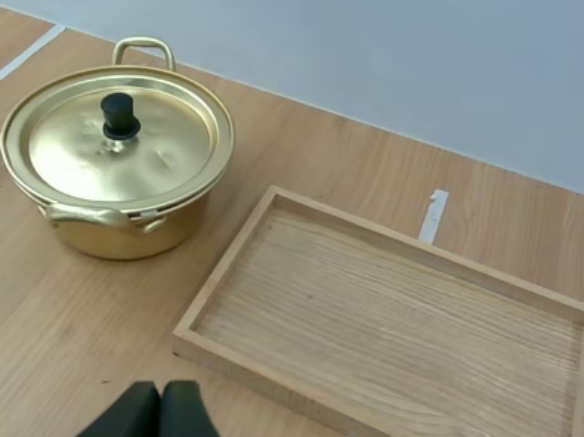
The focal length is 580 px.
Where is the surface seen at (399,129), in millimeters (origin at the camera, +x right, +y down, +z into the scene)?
(102, -85, 573)

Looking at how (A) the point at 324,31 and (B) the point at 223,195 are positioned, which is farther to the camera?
(A) the point at 324,31

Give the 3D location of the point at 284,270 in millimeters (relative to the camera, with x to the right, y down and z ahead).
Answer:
(-6, 40, 432)

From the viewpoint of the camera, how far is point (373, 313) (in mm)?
416

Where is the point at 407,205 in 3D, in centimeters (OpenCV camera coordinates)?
(9.8, -1.0, 50.9)

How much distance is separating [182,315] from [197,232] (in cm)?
8.0

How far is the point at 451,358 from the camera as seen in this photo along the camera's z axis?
40.0 cm

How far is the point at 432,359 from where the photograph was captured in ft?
1.302

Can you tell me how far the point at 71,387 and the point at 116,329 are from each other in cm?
5.0

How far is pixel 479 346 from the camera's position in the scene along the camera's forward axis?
40.9 cm

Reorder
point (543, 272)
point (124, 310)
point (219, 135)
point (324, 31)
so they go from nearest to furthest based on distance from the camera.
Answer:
point (124, 310) < point (219, 135) < point (543, 272) < point (324, 31)

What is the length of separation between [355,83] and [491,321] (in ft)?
0.835

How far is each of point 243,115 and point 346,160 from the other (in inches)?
4.38

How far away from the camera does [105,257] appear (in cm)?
42.0

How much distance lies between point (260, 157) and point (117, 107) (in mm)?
164

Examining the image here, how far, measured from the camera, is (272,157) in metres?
0.531

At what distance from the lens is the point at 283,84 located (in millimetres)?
588

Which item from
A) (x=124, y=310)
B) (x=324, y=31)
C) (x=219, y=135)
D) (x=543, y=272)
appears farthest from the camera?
(x=324, y=31)

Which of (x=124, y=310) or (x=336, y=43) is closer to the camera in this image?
(x=124, y=310)

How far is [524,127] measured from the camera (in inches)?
20.69

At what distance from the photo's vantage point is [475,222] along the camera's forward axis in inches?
19.91

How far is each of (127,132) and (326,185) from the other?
7.23 inches
